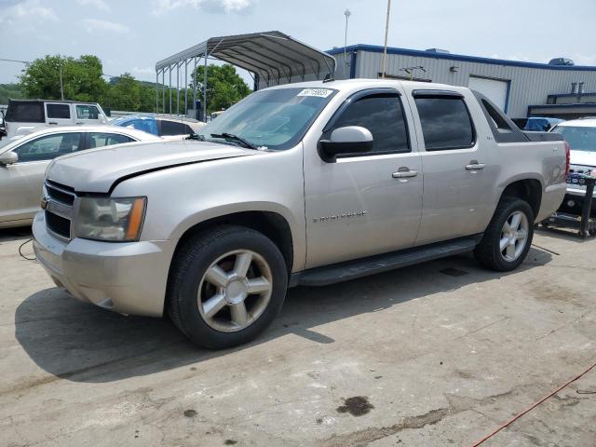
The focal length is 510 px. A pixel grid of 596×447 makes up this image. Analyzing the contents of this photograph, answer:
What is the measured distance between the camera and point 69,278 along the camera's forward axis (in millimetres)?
3145

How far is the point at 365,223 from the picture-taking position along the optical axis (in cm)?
401

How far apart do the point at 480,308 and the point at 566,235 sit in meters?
3.94

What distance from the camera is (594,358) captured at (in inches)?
141

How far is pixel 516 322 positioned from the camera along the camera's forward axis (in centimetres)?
418

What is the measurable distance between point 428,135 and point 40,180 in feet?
16.1

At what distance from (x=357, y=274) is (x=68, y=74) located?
86368mm

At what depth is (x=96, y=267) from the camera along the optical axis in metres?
2.99

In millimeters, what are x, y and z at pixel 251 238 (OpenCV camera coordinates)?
(-304, 101, 3385)

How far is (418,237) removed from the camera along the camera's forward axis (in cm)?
453

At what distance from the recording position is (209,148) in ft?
11.9

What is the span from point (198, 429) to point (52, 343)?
60.3 inches

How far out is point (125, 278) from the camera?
3.01 m

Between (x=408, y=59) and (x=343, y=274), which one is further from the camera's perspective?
(x=408, y=59)

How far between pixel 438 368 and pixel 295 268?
1210mm

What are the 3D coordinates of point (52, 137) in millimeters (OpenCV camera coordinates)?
(-3260, -1144, 6816)

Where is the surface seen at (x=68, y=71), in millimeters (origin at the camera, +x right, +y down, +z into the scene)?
(-35429, -23499, 79188)

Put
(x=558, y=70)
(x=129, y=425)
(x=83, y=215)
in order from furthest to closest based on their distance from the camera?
(x=558, y=70)
(x=83, y=215)
(x=129, y=425)

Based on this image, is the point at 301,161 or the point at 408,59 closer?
the point at 301,161

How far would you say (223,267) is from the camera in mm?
3434

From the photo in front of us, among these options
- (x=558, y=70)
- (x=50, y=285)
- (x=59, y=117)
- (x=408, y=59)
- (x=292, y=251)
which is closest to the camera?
(x=292, y=251)

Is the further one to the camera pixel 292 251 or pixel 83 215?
pixel 292 251

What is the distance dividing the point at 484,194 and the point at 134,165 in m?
3.30
